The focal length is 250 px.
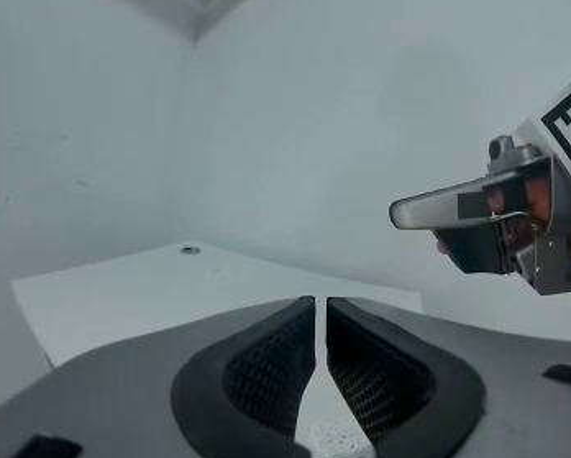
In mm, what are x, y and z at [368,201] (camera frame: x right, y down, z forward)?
(242, -78, 695)

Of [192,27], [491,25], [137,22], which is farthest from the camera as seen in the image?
[192,27]

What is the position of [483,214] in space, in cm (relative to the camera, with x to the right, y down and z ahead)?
(14.3, -0.5, 14.7)

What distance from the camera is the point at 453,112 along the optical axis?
541mm

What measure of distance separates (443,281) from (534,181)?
61.5cm

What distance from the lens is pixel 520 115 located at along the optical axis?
455 mm

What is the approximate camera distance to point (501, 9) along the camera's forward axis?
15.31 inches

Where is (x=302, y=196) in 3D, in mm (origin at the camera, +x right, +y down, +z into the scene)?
(54, -104, 783)

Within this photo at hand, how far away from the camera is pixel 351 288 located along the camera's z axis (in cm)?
66.9

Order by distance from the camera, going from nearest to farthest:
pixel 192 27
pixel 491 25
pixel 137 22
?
pixel 491 25 < pixel 137 22 < pixel 192 27

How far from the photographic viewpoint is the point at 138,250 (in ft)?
3.131

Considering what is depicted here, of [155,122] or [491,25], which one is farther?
[155,122]

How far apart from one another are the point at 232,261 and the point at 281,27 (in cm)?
84.4

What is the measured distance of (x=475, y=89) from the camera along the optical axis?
49.9cm

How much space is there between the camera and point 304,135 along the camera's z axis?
0.746 meters

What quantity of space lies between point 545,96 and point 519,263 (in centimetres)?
72.0

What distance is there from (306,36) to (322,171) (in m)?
0.484

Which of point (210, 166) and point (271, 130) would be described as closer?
point (271, 130)

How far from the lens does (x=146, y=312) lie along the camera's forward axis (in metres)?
0.481

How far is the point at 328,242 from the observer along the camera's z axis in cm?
76.9

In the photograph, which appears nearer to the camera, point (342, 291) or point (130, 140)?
point (342, 291)

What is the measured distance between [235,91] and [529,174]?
36.76 inches

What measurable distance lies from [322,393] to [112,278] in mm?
541
